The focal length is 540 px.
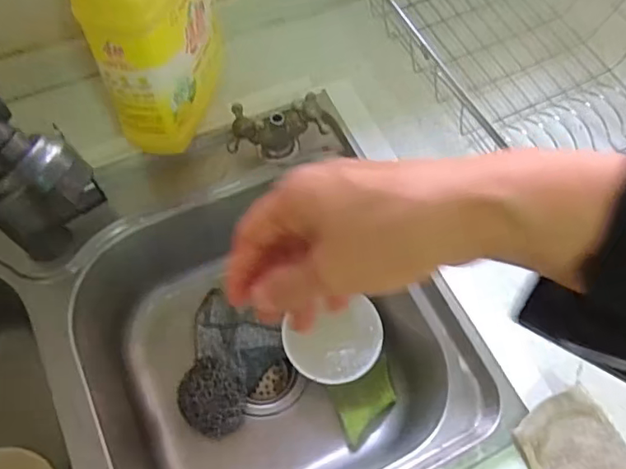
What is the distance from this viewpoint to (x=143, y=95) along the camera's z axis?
44.7cm

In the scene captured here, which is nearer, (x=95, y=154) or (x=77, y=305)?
(x=77, y=305)

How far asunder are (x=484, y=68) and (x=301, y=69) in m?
0.207

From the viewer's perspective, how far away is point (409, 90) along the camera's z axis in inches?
23.65

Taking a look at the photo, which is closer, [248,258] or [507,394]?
[248,258]

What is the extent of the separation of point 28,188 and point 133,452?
363mm

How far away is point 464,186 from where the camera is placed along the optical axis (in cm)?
17.6

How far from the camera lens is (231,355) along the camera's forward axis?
24.54 inches

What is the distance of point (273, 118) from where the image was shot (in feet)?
1.716

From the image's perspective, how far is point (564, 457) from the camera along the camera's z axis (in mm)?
435

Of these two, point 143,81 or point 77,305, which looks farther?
point 77,305

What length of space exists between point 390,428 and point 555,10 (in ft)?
1.742

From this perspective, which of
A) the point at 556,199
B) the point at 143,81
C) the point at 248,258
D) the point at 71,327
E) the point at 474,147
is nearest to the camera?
the point at 556,199

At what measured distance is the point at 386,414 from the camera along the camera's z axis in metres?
0.594

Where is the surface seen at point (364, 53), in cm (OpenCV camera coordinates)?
(5.9, -20.6, 61.1)

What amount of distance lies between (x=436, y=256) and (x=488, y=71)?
49.1cm

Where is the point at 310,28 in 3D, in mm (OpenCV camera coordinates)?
(-2, -233, 605)

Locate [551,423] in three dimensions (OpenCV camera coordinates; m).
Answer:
(0.197, 0.156, 0.441)

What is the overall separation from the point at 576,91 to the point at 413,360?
35.4 cm

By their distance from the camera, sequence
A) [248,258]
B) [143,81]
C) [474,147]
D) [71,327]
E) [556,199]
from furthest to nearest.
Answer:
[474,147], [71,327], [143,81], [248,258], [556,199]

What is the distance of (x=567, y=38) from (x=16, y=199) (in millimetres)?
622

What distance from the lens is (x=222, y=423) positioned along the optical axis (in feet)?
1.837

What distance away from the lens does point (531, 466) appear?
17.13 inches
